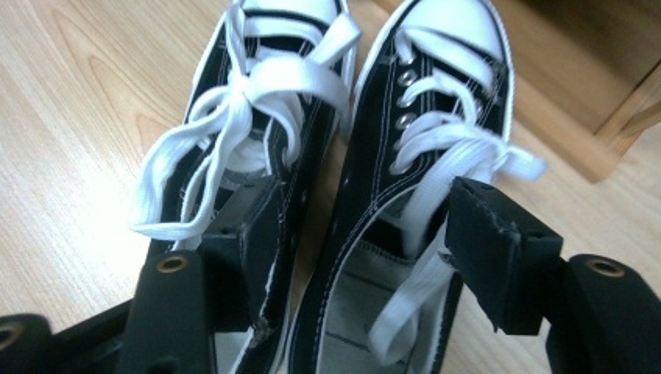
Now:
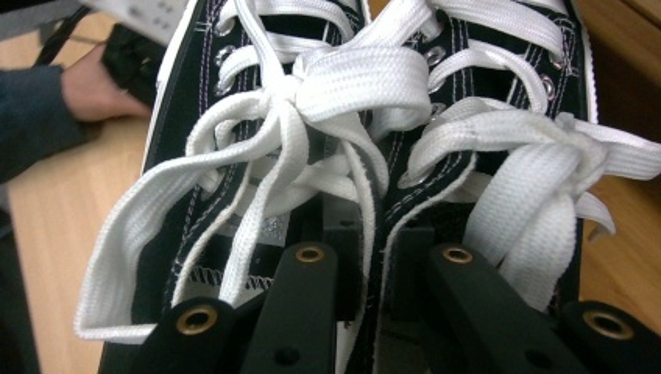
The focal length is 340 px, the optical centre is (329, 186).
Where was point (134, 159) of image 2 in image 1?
out of view
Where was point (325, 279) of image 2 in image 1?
on the gripper
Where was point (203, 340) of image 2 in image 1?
on the gripper
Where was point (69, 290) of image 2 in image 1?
out of view
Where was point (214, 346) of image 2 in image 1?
on the gripper
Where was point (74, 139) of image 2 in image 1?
out of view
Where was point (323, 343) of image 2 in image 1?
on the gripper
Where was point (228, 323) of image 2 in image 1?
on the gripper
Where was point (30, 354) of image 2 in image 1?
out of view
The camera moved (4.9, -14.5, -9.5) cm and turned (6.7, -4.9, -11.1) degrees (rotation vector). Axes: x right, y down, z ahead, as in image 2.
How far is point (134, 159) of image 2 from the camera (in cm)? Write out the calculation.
Match in image 1: out of view, so can't triangulate
Estimated depth: about 38.3 cm
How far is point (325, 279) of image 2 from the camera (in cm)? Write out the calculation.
Match in image 1: it moves with the camera, so can't triangulate
Estimated depth: about 6.6 cm
